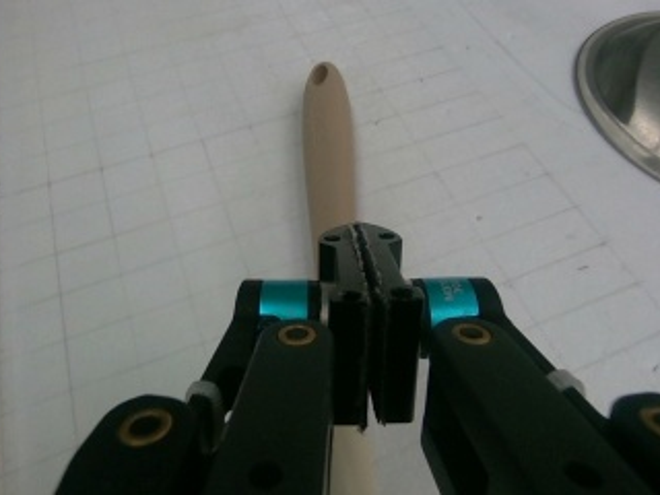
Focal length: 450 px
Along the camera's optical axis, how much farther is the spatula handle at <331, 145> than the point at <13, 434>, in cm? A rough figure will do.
5 centimetres
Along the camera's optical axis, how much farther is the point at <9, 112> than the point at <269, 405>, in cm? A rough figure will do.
16 centimetres
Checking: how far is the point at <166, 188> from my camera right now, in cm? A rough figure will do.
20 centimetres
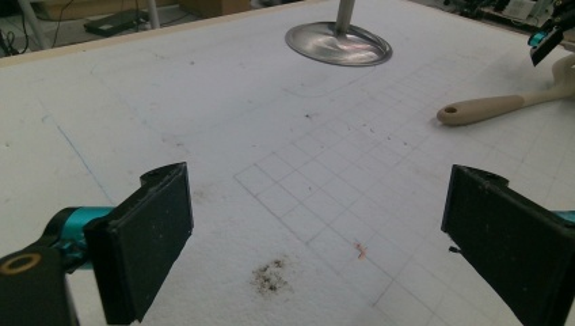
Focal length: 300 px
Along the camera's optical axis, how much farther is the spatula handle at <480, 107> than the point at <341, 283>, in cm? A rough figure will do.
12 centimetres
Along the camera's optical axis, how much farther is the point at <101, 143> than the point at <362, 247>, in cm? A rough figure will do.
5 centimetres
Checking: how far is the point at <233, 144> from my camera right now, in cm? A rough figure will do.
23 centimetres
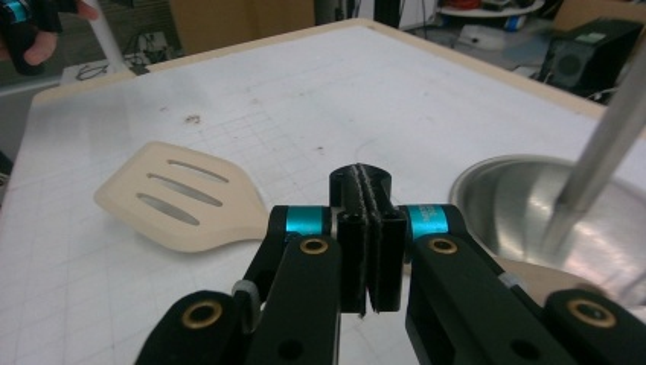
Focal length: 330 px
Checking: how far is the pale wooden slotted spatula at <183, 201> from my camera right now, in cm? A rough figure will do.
22 centimetres
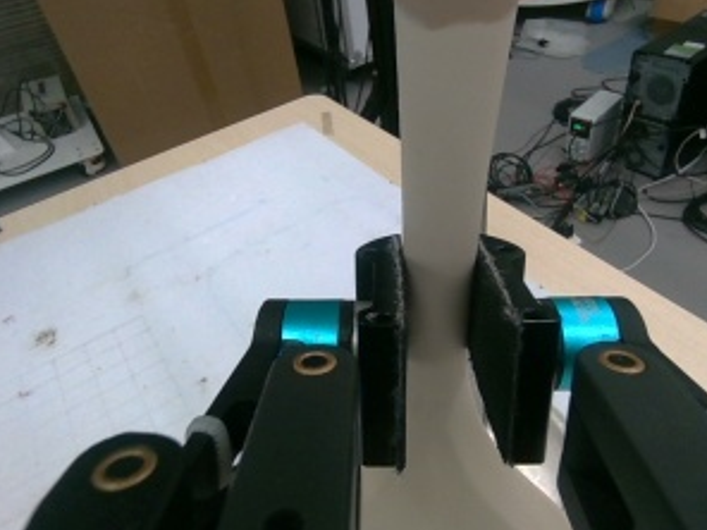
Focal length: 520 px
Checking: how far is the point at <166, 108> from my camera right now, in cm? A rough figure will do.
186 centimetres
